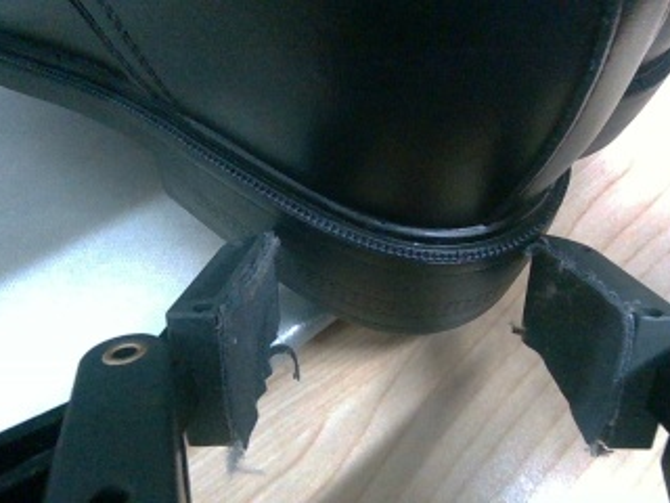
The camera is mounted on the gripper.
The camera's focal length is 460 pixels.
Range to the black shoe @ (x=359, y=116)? Somewhere near 0.082 m.
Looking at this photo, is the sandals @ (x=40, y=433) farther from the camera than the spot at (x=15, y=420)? I can't see the sandals here.
